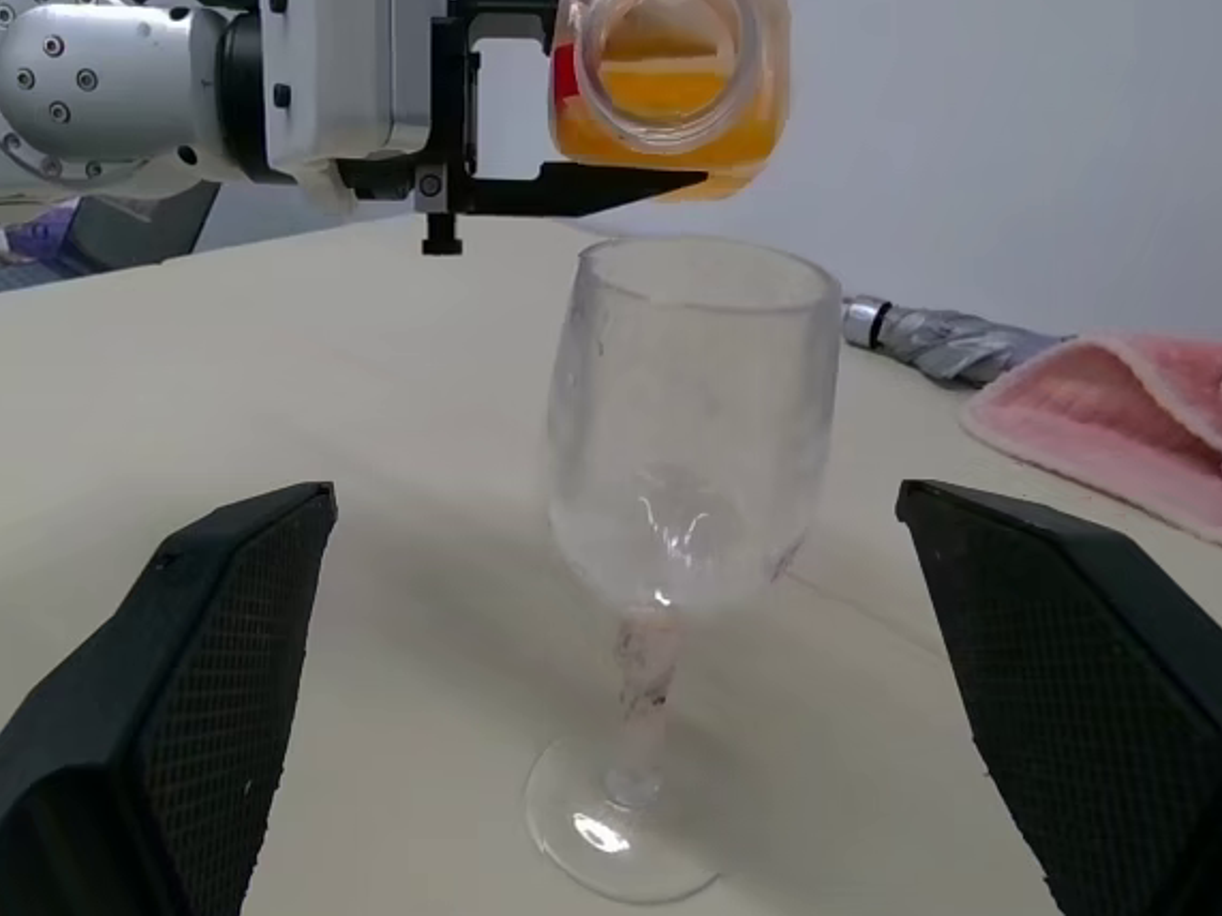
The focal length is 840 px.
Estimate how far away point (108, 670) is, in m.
0.063
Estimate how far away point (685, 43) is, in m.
0.206
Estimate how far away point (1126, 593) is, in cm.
6.9
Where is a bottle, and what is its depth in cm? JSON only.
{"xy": [675, 43], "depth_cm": 20.6}
